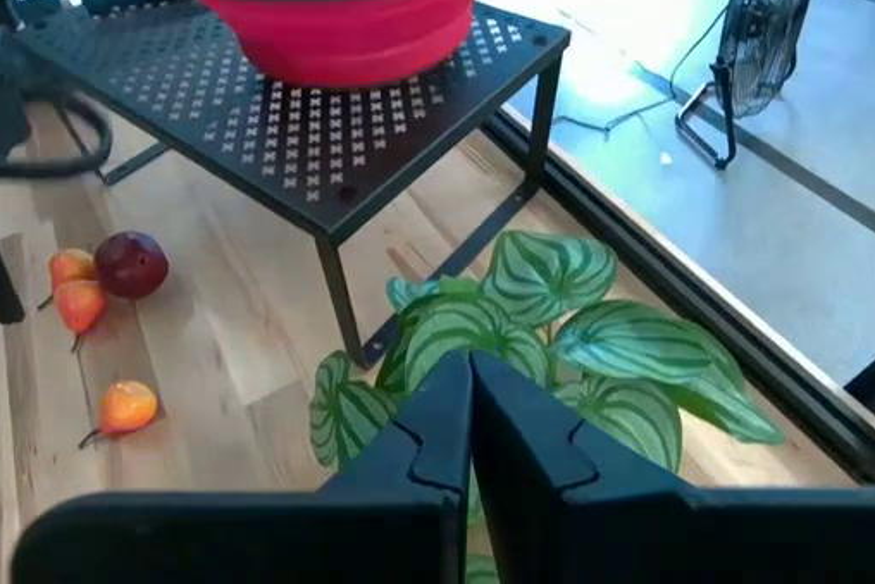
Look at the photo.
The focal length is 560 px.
If you crop this photo a little at a time from the bottom edge, which of the plant or the dark red fruit located at (130,259) gets cut off first?
Answer: the plant
If the camera fired its flash, would the plant catch less of that light than the dark red fruit located at (130,259)?
Answer: no
Asked which side of the dark red fruit located at (130,259) the plant is on, which answer would be a lie, right or left?
Answer: left
If the arm must stay on the far side of the dark red fruit located at (130,259) from the plant, which side of the dark red fruit located at (130,259) should it be on, right or left?
Answer: left
Which would a tape measure from the camera show a bigger reading for, the dark red fruit located at (130,259) or the plant?
Answer: the dark red fruit
